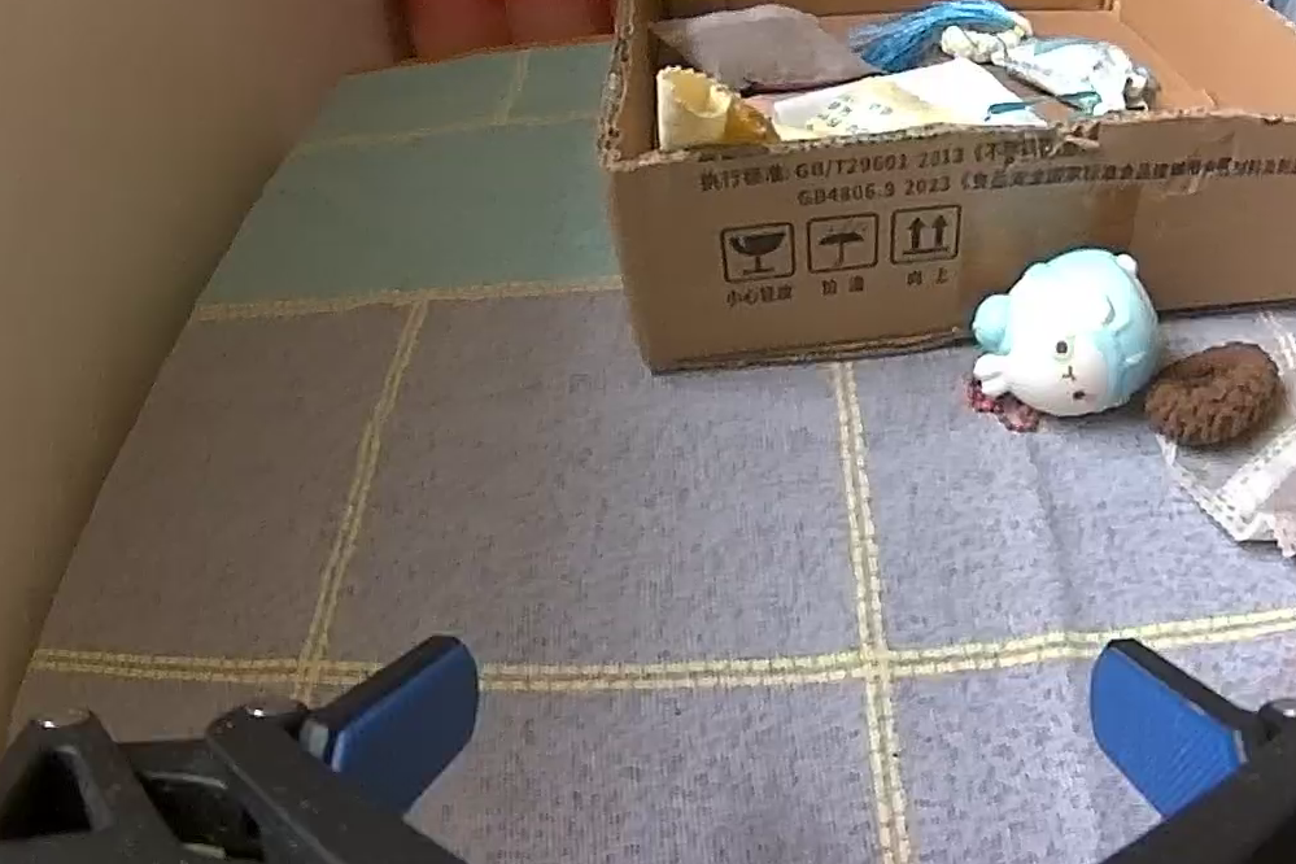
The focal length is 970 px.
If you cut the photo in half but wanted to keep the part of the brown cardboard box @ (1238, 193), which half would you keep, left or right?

right

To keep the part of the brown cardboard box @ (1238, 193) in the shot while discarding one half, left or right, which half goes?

left

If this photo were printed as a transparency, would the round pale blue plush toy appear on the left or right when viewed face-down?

left

